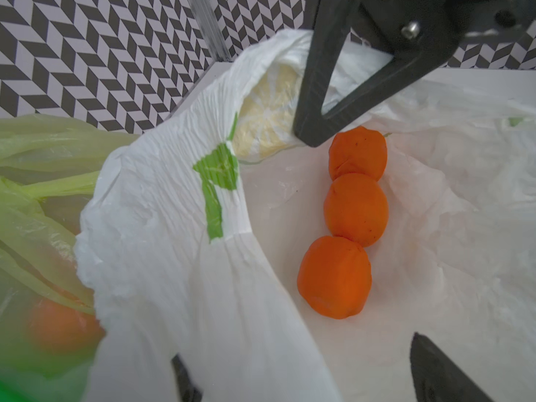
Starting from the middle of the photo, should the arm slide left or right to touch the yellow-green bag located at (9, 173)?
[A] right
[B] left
[B] left
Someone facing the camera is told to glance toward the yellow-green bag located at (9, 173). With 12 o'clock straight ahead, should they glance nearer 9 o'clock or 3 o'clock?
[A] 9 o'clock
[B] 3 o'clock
[B] 3 o'clock
